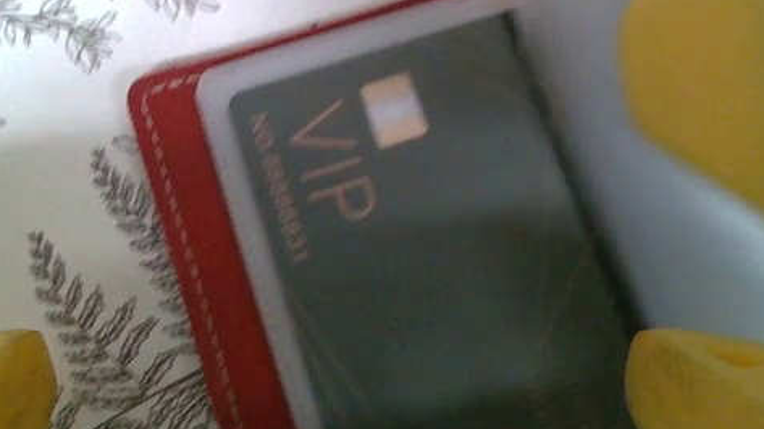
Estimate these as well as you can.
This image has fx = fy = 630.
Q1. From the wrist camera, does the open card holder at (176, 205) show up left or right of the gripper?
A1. left

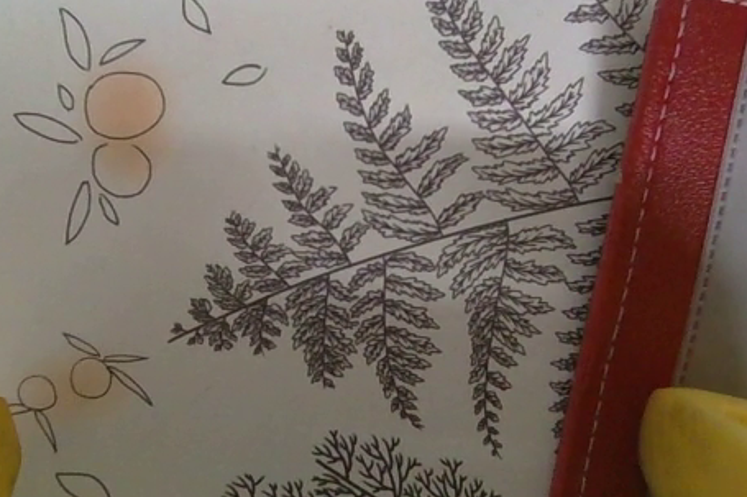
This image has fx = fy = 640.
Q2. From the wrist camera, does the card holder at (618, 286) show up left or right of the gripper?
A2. right

